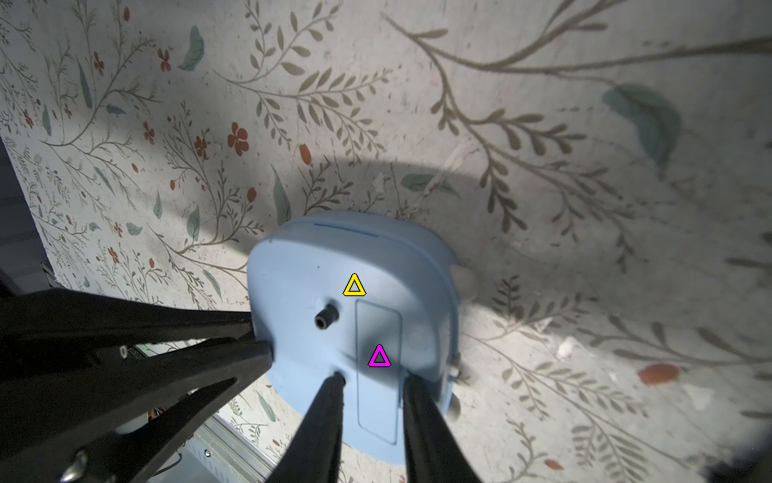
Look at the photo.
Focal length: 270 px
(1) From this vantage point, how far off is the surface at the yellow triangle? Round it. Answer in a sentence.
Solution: The camera depth at the surface at the yellow triangle is 9 centimetres.
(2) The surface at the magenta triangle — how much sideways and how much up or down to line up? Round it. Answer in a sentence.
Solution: In its own frame, the gripper should go toward the surface at the magenta triangle by 0 centimetres to the right and 1 centimetre up.
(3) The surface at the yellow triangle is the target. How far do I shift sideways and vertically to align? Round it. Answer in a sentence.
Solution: In its own frame, the gripper should go toward the surface at the yellow triangle by 1 centimetre to the left and 3 centimetres up.
